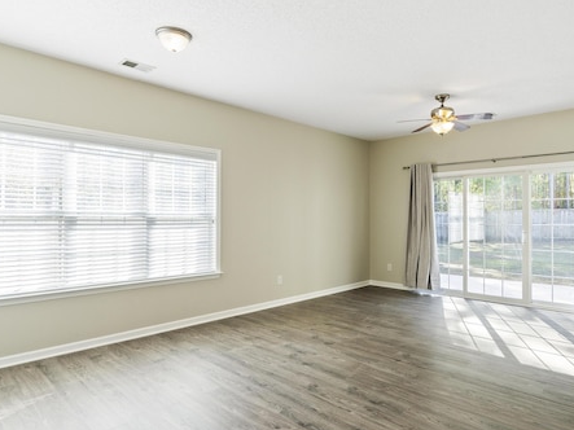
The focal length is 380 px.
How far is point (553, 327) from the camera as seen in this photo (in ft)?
14.4

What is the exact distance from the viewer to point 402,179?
692 centimetres

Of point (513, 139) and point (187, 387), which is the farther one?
point (513, 139)

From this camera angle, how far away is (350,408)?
2.61 meters

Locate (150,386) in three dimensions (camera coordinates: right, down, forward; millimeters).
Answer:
(-1055, 1347, 3051)

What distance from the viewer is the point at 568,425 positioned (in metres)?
2.30

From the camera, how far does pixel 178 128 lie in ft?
15.4

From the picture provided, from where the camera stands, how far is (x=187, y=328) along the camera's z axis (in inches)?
182

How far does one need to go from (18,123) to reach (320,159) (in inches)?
163

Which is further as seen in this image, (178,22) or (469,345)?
(469,345)

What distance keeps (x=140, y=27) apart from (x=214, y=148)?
1.94m

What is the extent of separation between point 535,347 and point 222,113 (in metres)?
4.56

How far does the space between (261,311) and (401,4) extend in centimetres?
412

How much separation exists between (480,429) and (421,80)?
11.1ft

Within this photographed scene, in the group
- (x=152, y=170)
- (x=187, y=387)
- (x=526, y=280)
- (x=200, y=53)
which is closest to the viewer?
(x=187, y=387)

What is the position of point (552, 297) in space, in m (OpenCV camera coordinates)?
(3.83, 1.19, 5.21)

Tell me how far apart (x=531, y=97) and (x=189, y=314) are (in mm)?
5013

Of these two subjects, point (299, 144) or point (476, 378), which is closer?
point (476, 378)

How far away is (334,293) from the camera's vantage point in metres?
6.63

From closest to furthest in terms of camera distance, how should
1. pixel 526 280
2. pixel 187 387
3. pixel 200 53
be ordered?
pixel 187 387, pixel 200 53, pixel 526 280

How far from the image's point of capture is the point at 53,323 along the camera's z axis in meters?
3.76

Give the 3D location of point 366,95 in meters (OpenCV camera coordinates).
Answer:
(0.98, -1.47, 4.67)

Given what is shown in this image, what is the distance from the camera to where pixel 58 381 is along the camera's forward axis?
10.4 ft
